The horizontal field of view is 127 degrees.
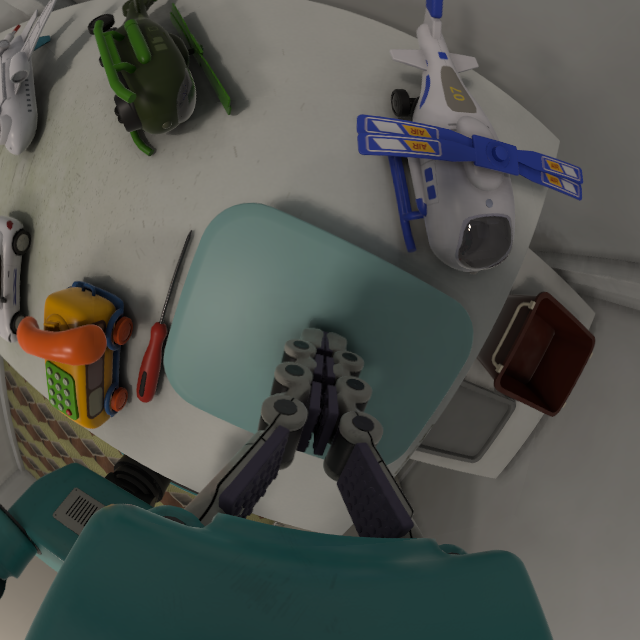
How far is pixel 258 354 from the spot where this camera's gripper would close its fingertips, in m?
0.040

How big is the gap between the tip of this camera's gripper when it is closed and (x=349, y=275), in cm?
4.9

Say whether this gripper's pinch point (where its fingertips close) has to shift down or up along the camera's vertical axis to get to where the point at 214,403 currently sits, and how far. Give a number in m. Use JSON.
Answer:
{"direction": "down", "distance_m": 0.032}

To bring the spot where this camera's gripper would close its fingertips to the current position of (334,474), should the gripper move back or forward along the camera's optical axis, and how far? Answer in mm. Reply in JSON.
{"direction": "back", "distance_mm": 58}

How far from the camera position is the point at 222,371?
16.8 centimetres

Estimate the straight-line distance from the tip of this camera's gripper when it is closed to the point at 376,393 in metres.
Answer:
0.049

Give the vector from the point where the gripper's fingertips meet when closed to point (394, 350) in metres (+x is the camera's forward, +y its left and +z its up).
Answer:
(0.017, -0.044, 0.004)

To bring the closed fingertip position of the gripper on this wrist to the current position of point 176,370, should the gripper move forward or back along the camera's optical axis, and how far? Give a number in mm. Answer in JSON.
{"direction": "forward", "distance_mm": 20}

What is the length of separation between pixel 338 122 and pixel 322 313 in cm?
14.5

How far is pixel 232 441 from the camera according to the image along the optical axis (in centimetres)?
24.2

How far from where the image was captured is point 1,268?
161 mm

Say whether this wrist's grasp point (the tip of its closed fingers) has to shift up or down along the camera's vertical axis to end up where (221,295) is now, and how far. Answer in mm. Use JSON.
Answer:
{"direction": "up", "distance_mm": 36}

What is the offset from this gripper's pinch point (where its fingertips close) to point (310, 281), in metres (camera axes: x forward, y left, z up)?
(0.007, 0.005, 0.043)

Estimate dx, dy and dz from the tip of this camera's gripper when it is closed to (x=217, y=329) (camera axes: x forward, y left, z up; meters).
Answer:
(0.013, 0.060, 0.016)

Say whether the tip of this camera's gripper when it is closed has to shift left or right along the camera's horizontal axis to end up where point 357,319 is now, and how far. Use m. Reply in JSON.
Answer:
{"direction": "right", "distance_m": 0.021}

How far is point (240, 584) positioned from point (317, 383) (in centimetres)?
8.4

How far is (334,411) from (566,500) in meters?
0.776

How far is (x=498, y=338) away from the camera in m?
0.481

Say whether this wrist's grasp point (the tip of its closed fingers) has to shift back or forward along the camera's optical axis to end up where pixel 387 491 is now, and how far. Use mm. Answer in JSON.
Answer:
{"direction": "back", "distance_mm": 83}

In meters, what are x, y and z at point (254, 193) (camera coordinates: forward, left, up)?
(0.192, 0.048, 0.092)
